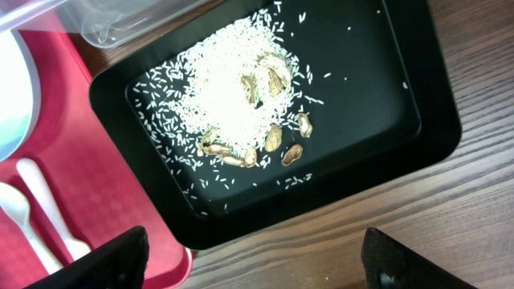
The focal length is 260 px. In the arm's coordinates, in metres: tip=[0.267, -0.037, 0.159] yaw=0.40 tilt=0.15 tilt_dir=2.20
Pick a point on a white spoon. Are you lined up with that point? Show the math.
White spoon: at (14, 205)
Where the gripper would land: (261, 133)
Offset right in the picture: about -0.274 m
Offset up in the picture: about -0.087 m
Picture right, in the arm's axes = (cos(yaw), sin(yaw)) = (cos(0.40), sin(0.40)) = (0.921, 0.389)
Picture up, in the arm's axes = (-sin(yaw), cos(yaw)) = (-0.389, 0.921)
Move = offset right * picture right + offset up * picture up = -0.274 * (0.921, 0.389) + (-0.087) * (-0.389, 0.921) = (-0.219, -0.187) m
Target = tip + move = (0.267, -0.037) + (-0.219, -0.187) = (0.048, -0.224) m
Distance to move = sqrt((-0.219)^2 + (-0.187)^2) = 0.288 m
Lined up (within 0.02 m)? 0.288 >= 0.02, so no
